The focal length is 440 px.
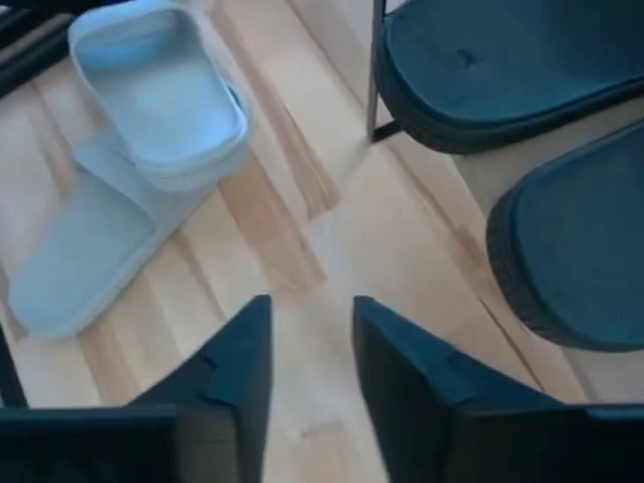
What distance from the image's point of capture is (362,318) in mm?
99

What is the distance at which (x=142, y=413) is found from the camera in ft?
0.110

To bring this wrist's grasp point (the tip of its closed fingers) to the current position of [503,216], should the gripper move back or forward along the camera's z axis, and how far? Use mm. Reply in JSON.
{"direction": "forward", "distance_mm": 70}

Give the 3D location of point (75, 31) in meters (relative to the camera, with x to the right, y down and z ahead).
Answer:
(-0.186, -0.159, 0.310)

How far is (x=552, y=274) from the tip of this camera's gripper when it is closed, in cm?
10.3

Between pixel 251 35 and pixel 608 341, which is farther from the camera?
pixel 251 35

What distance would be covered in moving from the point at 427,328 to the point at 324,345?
79 millimetres

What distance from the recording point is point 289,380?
1.109 ft

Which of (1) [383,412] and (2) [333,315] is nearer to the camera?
(1) [383,412]

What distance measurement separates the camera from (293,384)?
0.337 m

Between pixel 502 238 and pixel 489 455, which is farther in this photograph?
pixel 502 238

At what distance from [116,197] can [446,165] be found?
0.911 feet

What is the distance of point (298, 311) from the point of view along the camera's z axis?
34.8 cm

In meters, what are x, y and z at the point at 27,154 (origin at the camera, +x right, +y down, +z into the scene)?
(-0.291, -0.086, 0.403)

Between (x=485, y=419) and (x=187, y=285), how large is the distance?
33.3 centimetres

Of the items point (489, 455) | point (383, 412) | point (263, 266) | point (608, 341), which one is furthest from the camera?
point (263, 266)

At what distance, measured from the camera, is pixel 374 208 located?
360mm

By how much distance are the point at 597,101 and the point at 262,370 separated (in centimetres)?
17.9

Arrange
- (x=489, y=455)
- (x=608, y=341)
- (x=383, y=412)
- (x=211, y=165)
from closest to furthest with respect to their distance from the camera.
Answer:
(x=489, y=455) < (x=383, y=412) < (x=608, y=341) < (x=211, y=165)

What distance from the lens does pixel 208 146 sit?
0.275 metres

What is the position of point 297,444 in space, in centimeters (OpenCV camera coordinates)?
(-1.9, 15.3, 32.8)

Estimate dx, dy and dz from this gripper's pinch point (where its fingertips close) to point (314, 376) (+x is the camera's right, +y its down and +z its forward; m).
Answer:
(-0.006, 0.086, 0.228)

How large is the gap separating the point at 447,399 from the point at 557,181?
142 millimetres

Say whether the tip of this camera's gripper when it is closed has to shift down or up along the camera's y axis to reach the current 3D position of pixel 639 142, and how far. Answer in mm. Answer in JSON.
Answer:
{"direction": "up", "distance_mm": 55}

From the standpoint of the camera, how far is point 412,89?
183mm

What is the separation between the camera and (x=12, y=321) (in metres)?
0.367
